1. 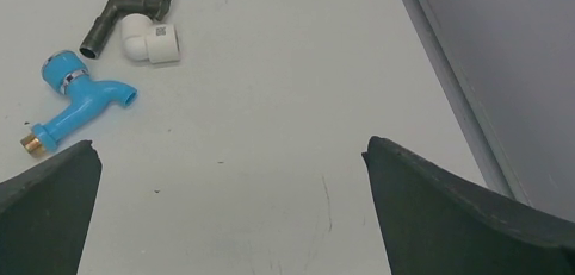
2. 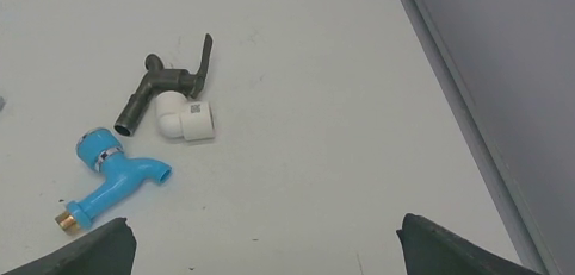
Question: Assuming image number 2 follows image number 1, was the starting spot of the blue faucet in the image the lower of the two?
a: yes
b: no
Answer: b

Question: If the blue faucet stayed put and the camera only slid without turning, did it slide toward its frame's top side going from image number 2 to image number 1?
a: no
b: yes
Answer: a

